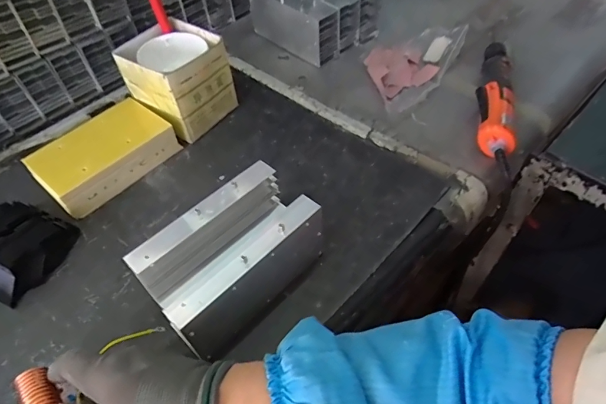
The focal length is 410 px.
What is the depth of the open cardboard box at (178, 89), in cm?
61.1
